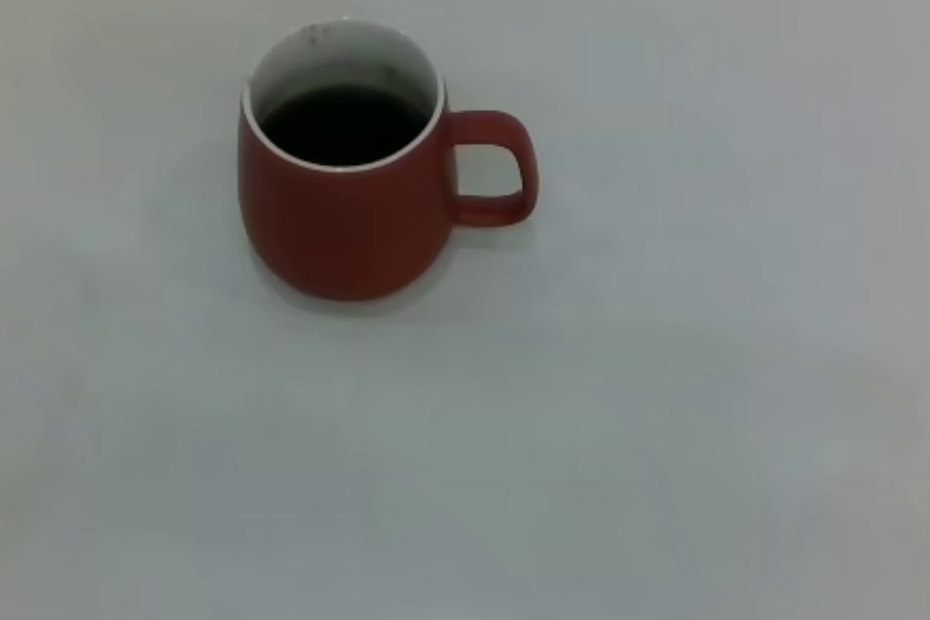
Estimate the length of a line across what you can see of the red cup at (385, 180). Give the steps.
True span ≈ 11.1 cm
Opposite edges: (301, 31), (431, 262)
Span in the image = √((431 - 301)² + (262 - 31)²) = 265 px
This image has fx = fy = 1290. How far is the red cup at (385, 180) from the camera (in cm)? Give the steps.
Distance = focal length · true span / span in the image = 1290 · 11.1 / 265 = 54.0 cm
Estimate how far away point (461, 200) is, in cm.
58.4
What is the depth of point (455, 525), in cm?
52.5
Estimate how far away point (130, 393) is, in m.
0.554
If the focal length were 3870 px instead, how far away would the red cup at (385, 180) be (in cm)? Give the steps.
Distance = focal length · true span / span in the image = 3870 · 11.1 / 265 = 162.1 cm
